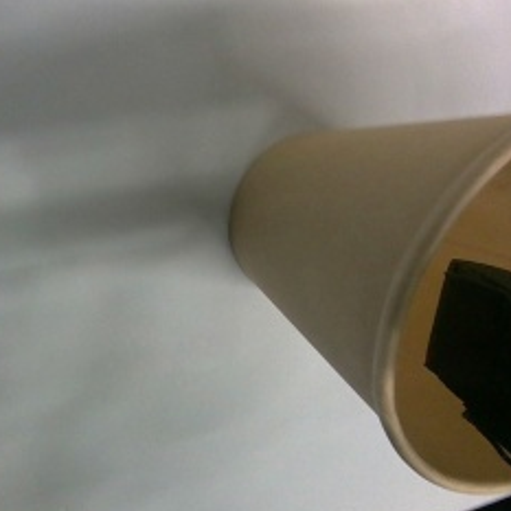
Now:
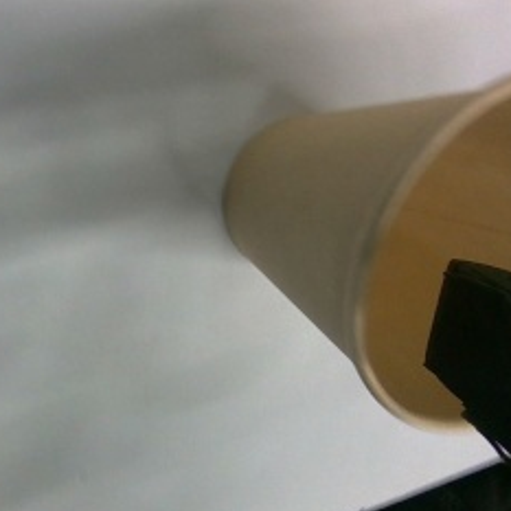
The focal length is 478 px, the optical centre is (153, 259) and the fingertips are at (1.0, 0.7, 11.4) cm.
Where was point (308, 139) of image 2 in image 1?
[327, 161]
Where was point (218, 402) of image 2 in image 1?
[216, 430]
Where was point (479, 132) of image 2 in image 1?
out of view
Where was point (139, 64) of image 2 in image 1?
[146, 73]
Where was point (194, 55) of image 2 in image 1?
[204, 64]
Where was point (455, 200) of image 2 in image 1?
[483, 231]
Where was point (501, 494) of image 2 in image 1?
out of view
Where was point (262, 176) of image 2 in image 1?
[273, 200]
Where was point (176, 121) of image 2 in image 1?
[183, 137]
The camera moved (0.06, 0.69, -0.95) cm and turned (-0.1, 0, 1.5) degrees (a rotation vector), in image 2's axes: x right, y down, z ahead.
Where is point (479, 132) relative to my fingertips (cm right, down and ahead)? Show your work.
Match in image 1: out of view, so can't triangulate
Depth ≈ 12.2 cm
Right of the camera = (x - centre x) × depth / focal length = (479 - 153) × 12.2 / 478 = 8.3 cm
Down from the camera = (y - centre y) × depth / focal length = (132 - 259) × 12.2 / 478 = -3.2 cm
Offset = (right, down, depth) - fingertips = (8.3, -3.2, 12.2) - (1.0, 0.7, 11.4) = (7.3, -3.9, 0.8) cm
Between the fingers? no
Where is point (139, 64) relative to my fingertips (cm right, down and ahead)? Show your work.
Match in image 1: (146, 73)
Lens distortion: small
With the camera's turn undone = (146, 73) rotated by (0.1, 0, -1.5) degrees = (141, 72)
Disparity in y = 72 - 64 = 8 px, too small to triangulate
Depth ≈ 13.9 cm
Right of the camera = (x - centre x) × depth / focal length = (139 - 153) × 13.9 / 478 = -0.4 cm
Down from the camera = (y - centre y) × depth / focal length = (64 - 259) × 13.9 / 478 = -5.7 cm
Offset = (right, down, depth) - fingertips = (-0.4, -5.7, 13.9) - (1.0, 0.7, 11.4) = (-1.4, -6.4, 2.5) cm
Between the fingers? no
